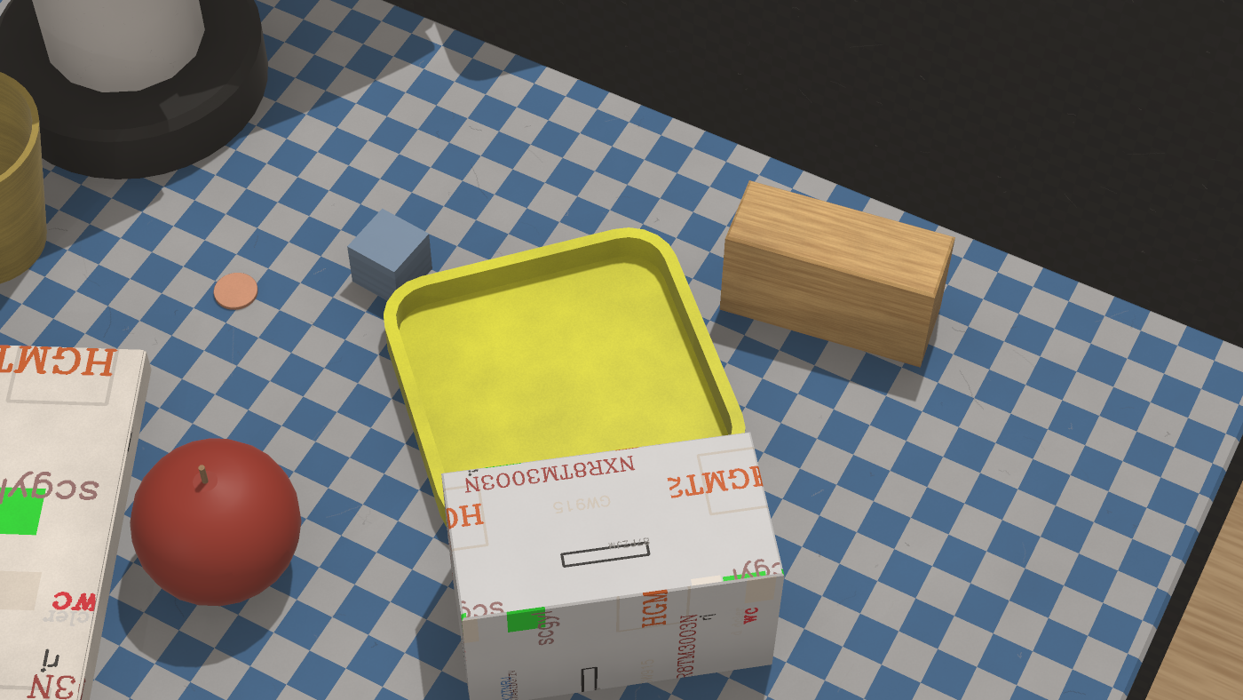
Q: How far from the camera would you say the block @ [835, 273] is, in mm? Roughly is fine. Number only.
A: 976
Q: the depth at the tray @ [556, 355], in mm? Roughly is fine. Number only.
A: 1009
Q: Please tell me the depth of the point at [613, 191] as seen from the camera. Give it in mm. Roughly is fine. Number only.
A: 1067
